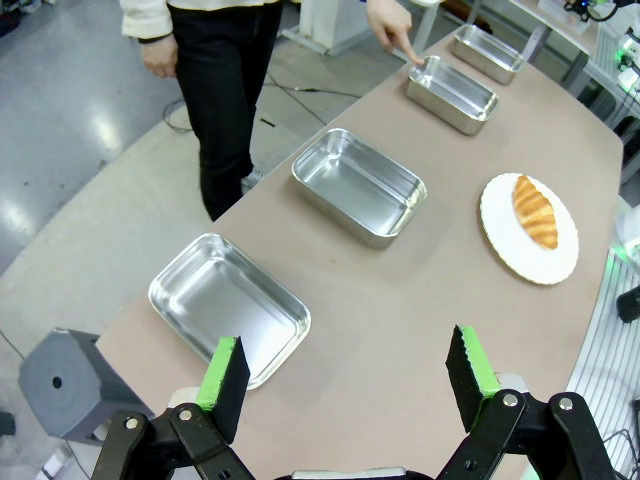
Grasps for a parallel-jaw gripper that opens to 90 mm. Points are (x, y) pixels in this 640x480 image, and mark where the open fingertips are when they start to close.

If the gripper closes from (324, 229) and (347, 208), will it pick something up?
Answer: Yes

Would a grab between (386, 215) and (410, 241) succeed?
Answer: Yes

